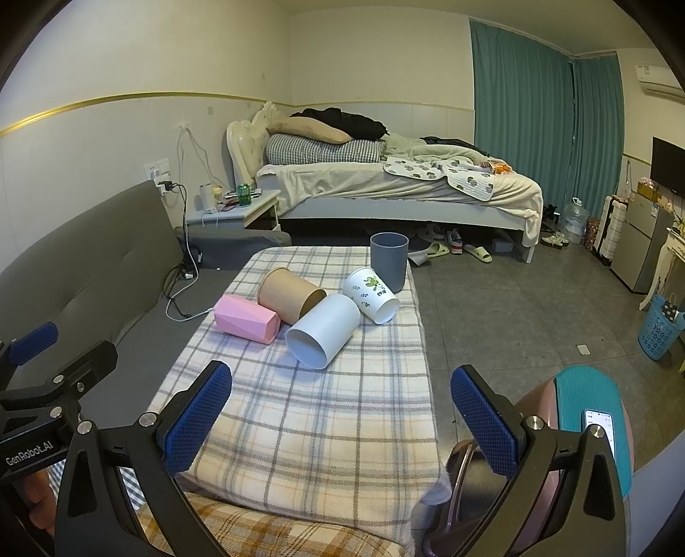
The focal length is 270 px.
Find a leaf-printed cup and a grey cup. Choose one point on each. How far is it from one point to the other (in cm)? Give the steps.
Leaf-printed cup: pixel (371, 294), depth ≈ 41.7 cm
Grey cup: pixel (388, 259), depth ≈ 46.0 cm
Offset across the image ≈ 7.0 cm
Depth offset = 46.0 − 41.7 = 4.3 cm
Total distance = √(offset across the image² + depth offset²) = √(7.0² + 4.3²) = 8.2 cm
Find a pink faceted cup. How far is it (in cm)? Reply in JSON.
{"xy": [247, 319], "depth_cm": 38.2}
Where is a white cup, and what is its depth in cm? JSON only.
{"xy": [323, 336], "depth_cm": 33.2}
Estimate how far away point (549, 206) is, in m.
2.504
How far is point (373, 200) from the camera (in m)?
1.566
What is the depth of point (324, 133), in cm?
158.6
